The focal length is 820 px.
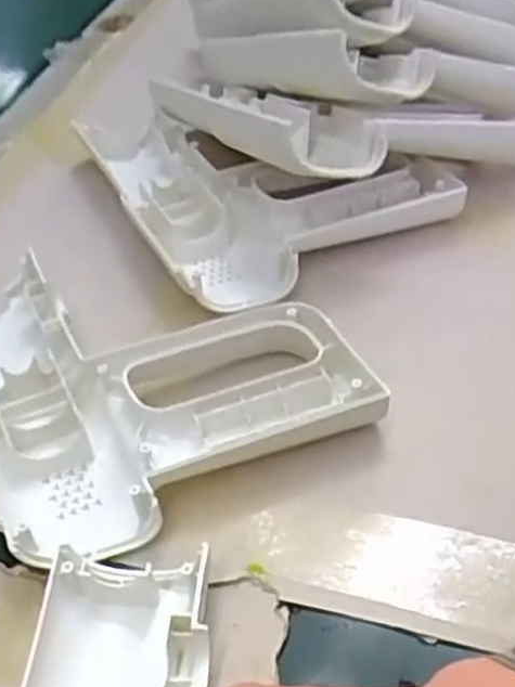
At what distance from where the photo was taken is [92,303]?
1.742 feet

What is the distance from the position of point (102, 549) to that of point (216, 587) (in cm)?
5.4

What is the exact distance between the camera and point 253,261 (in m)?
0.50

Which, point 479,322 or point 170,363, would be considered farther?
point 479,322

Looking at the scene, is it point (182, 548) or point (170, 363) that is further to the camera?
point (170, 363)

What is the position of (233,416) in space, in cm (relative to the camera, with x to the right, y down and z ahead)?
(-1.1, 3.6, 39.6)

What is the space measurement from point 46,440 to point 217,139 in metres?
0.24

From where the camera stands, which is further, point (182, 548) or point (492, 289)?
point (492, 289)

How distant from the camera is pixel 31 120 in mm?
665

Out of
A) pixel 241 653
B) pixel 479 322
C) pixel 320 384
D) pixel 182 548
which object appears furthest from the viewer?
pixel 479 322

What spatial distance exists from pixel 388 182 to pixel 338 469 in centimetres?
20.9

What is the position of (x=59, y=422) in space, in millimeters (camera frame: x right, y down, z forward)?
(-100, 41, 424)

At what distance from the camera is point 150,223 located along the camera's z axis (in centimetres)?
51.4

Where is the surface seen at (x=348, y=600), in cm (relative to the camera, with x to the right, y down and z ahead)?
(3.8, 10.8, 33.5)

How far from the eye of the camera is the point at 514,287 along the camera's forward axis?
19.16 inches

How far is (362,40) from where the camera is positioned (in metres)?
0.54

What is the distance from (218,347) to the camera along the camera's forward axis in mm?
431

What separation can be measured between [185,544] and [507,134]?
330 mm

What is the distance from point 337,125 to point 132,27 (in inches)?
12.40

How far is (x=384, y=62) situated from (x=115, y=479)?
0.34m

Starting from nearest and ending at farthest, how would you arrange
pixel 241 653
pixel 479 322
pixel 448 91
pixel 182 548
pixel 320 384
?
pixel 241 653 < pixel 182 548 < pixel 320 384 < pixel 479 322 < pixel 448 91

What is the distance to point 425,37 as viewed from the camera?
1.877 feet

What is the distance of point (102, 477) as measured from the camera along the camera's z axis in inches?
15.69
